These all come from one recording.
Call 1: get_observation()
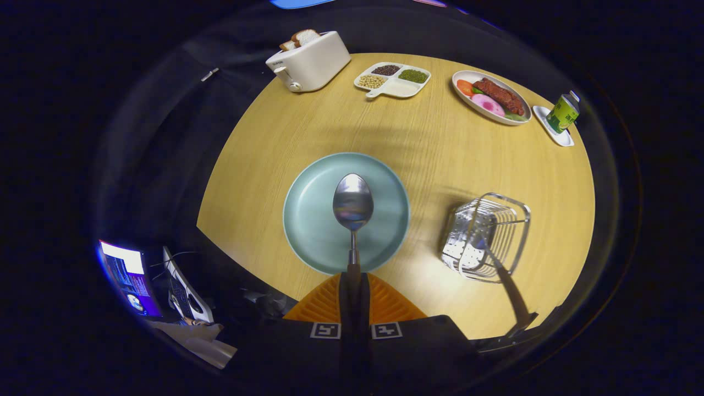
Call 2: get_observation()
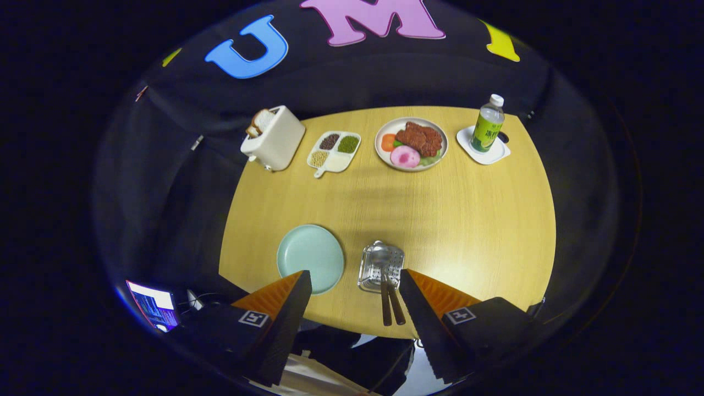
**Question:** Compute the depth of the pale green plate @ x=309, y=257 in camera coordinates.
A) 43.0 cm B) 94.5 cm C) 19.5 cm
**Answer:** A)

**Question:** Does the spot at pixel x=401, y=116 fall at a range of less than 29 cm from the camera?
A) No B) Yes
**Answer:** A)

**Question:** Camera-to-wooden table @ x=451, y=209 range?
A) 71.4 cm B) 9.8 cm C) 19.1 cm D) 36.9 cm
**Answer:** D)

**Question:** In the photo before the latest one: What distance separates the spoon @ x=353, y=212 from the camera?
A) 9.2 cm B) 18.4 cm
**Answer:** B)

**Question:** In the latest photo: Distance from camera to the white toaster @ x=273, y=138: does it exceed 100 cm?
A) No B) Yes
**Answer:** A)

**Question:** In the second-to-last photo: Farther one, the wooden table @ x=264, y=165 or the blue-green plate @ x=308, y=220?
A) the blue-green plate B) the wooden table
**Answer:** B)

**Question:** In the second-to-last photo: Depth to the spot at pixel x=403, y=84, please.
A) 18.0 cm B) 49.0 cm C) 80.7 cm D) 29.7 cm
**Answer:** D)

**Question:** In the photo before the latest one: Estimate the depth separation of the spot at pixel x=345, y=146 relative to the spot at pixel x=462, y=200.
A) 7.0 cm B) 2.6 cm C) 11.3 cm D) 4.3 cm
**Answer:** A)

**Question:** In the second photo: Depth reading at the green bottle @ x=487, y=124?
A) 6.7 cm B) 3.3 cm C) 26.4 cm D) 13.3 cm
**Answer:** C)

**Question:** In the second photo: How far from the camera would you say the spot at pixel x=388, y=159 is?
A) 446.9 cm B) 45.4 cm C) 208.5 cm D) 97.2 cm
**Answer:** B)

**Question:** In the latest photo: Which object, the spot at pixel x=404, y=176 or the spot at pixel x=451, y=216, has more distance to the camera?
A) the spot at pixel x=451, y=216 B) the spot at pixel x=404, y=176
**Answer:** B)

